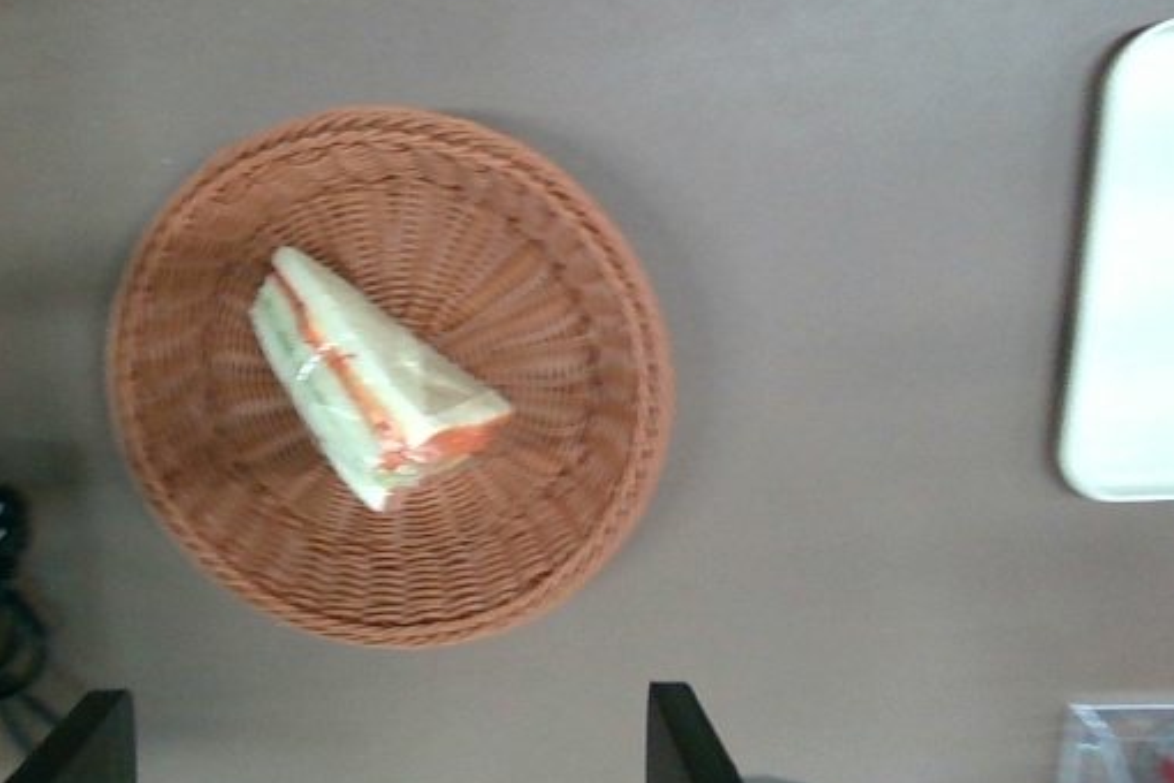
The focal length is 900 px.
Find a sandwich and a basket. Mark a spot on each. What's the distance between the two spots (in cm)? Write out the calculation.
Sandwich: at (369, 374), depth: about 41.2 cm
Basket: at (558, 240), depth: about 46.9 cm
Offset across the image: about 11.3 cm
Depth offset = 46.9 - 41.2 = 5.7 cm
Distance = sqrt(offset across the image^2 + depth offset^2) = sqrt(11.3^2 + 5.7^2) = 12.7 cm
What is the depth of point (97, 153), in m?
0.490
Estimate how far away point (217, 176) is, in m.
0.450
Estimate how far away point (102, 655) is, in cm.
56.6
